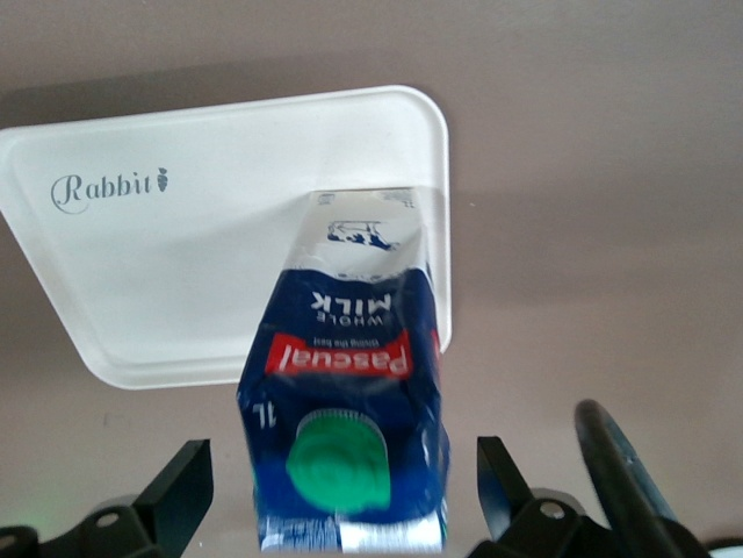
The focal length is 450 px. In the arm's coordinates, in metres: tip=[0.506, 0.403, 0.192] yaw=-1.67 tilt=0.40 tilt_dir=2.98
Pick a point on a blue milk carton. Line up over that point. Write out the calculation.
Blue milk carton: pixel (339, 398)
Spot straight below the gripper: (344, 444)
Gap right in the picture: about -0.001 m
Gap up in the picture: about 0.021 m
Picture right, in the arm's axes = (cos(yaw), sin(yaw)) = (cos(-1.67), sin(-1.67)) = (-0.099, -0.995)
Picture up, in the arm's axes = (-sin(yaw), cos(yaw)) = (0.995, -0.099)
Move = gap right * picture right + gap up * picture up = -0.001 * (-0.099, -0.995) + 0.021 * (0.995, -0.099) = (0.021, -0.001) m
New position = tip + move = (0.506, 0.403) + (0.021, -0.001) = (0.527, 0.402) m
Distance to move = sqrt(0.021^2 + (-0.001)^2) = 0.021 m
Lined up to begin with (within 0.02 m)? 0.021 >= 0.02, so no
